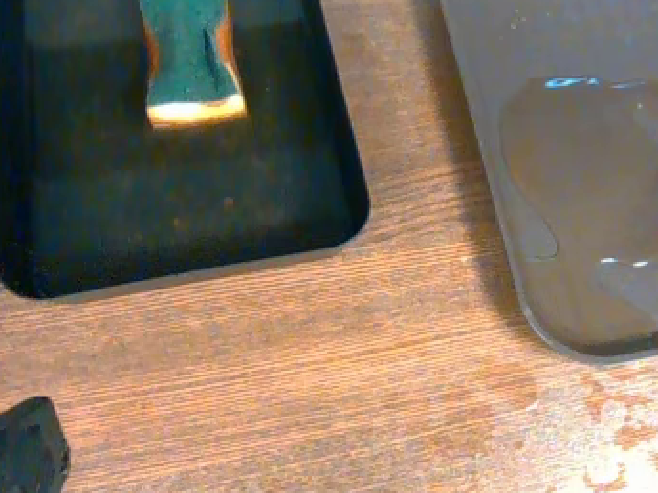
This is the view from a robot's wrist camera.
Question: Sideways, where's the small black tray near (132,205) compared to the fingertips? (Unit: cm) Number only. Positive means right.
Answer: -13.9

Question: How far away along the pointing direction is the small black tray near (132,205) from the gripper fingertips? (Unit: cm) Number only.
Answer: 24.8

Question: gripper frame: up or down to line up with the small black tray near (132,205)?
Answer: down

